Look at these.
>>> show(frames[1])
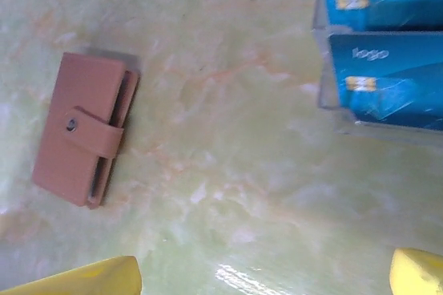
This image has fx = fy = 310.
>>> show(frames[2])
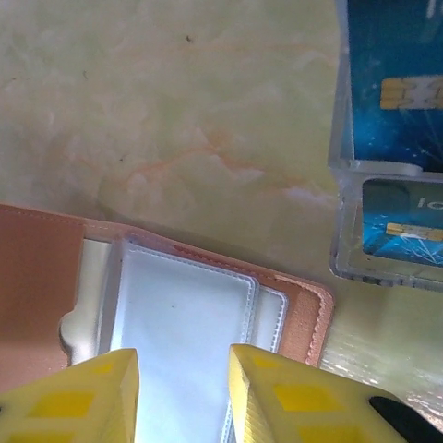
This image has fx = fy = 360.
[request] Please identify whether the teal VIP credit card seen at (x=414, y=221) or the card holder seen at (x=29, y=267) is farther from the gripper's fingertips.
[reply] The card holder
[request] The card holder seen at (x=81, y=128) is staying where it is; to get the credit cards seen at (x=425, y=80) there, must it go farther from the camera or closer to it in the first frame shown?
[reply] Farther
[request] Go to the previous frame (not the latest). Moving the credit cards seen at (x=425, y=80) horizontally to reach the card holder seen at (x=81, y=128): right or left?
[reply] Left
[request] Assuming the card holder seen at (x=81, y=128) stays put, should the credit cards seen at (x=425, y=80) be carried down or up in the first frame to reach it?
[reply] Down
